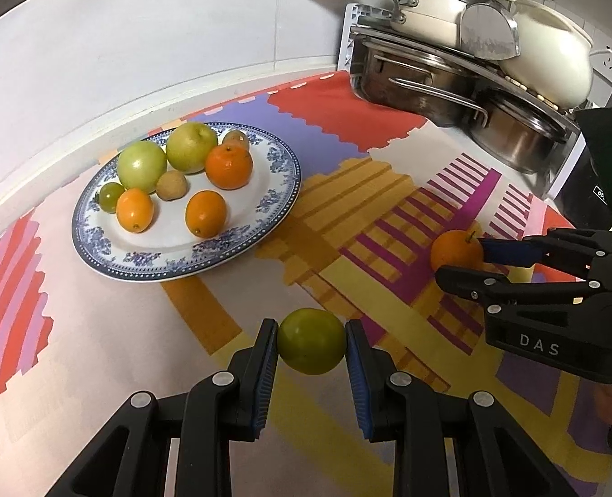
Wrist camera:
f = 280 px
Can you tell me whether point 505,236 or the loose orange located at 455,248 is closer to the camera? the loose orange located at 455,248
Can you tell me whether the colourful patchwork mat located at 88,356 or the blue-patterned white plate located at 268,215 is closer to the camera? the colourful patchwork mat
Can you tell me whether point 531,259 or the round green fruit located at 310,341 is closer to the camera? the round green fruit located at 310,341
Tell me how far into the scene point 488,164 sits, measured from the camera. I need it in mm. 323 millimeters
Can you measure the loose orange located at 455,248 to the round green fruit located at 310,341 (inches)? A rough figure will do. 5 inches
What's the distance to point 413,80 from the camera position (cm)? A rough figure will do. 32 centimeters
